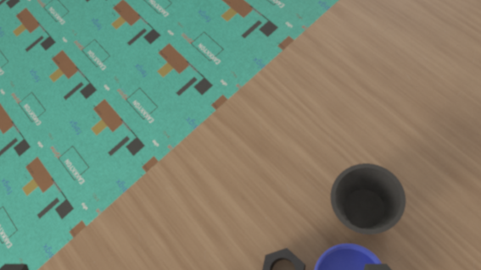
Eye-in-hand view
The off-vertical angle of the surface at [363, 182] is 12 degrees.
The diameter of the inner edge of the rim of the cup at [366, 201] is 1.9 inches.
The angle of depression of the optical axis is 66 degrees.
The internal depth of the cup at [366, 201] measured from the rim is 1.5 inches.
